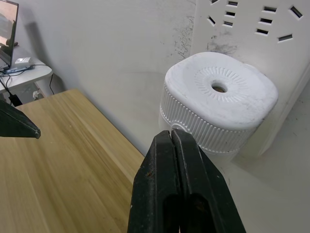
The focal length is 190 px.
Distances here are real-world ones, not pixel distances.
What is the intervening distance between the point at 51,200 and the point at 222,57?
1.103 ft

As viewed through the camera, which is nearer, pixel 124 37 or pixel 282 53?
pixel 282 53

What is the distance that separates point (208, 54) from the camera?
0.121 m

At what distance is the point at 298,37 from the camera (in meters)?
0.104

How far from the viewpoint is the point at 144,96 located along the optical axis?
306 mm

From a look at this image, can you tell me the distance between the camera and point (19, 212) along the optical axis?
295mm

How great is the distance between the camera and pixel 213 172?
0.066 metres

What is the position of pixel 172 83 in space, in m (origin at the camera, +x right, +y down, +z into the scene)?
(0.009, -0.017, 0.101)

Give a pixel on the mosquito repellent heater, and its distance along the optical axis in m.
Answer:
(218, 99), 0.097 m

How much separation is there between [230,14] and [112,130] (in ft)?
1.216

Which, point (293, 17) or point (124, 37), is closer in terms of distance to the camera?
point (293, 17)

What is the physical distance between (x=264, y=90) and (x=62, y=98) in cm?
55.8

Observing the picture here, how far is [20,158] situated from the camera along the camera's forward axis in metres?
0.374

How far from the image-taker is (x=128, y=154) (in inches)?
15.43

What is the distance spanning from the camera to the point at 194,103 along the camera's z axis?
93mm

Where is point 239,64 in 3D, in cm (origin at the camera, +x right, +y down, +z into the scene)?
(5.3, -3.2, 11.7)

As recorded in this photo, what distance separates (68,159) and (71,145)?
1.46 inches

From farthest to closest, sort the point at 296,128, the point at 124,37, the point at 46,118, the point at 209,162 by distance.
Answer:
1. the point at 46,118
2. the point at 124,37
3. the point at 296,128
4. the point at 209,162
